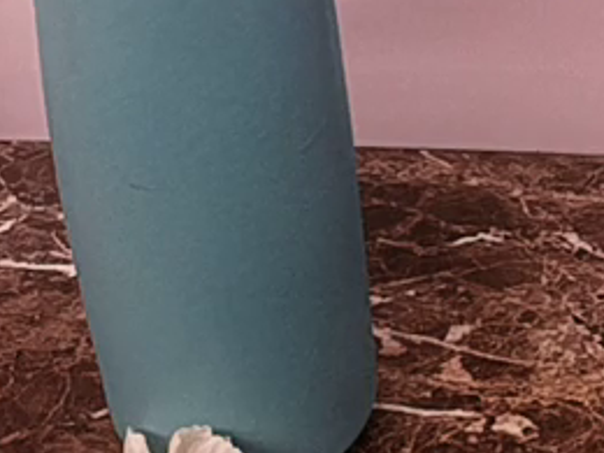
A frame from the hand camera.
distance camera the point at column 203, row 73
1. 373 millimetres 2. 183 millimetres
2
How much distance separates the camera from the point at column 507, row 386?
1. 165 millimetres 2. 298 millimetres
2
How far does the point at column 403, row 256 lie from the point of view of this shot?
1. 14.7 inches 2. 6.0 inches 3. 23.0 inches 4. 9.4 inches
1
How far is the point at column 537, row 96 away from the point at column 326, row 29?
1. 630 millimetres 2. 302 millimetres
2
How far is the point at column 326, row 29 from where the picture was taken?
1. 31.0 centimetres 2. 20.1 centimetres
2
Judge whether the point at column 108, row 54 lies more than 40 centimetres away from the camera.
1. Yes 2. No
2
